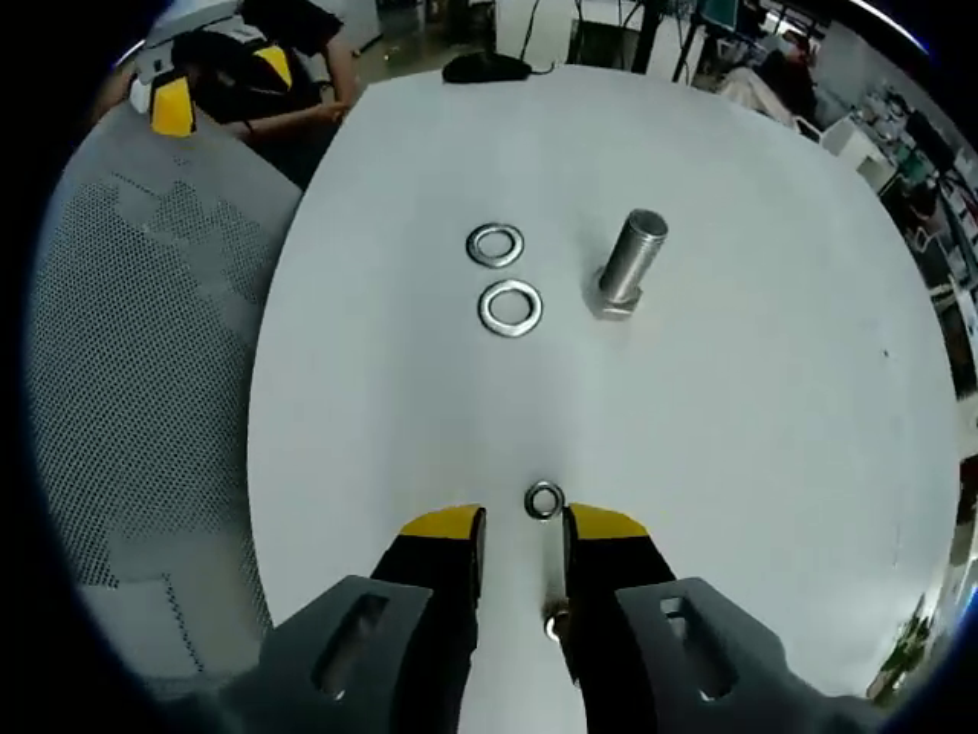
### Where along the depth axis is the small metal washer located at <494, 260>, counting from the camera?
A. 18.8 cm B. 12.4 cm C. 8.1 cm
A

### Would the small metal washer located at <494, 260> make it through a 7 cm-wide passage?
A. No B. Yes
B

